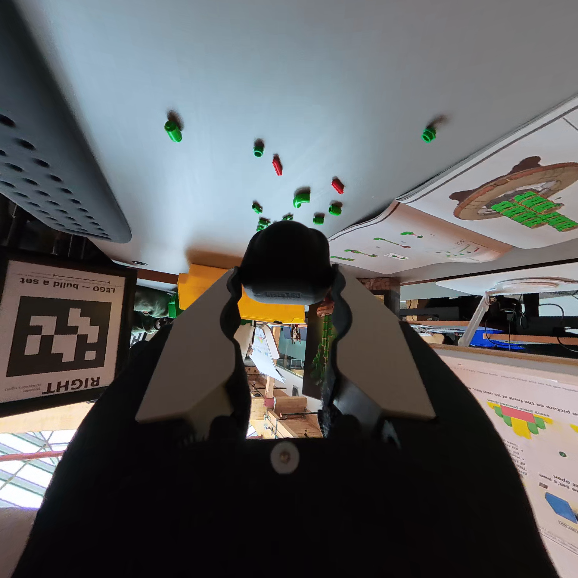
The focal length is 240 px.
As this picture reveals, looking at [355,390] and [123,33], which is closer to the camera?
[355,390]

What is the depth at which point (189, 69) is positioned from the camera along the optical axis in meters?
0.12

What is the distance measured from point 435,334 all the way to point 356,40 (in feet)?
7.08

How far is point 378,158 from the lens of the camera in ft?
0.54

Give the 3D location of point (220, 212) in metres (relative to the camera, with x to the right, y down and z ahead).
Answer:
(-0.077, -0.086, 0.272)

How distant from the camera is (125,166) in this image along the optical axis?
0.675 ft

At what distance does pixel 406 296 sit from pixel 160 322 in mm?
938

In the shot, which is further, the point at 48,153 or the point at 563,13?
the point at 48,153

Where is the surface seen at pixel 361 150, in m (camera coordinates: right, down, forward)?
(0.048, -0.091, 0.159)

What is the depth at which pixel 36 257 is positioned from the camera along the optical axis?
49.0 centimetres

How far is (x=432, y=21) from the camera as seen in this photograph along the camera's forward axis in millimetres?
92

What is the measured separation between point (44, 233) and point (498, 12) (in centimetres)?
84.1

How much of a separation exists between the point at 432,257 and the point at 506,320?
1.48m

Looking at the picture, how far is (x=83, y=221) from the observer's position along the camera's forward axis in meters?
0.29

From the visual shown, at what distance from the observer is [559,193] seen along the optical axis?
176mm

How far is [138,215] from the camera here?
0.999 ft

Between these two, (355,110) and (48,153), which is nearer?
(355,110)

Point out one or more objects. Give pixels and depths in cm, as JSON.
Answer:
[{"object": "grey table", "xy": [312, 78], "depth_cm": 11.7}, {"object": "open booklet", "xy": [488, 219], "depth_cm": 21.4}]
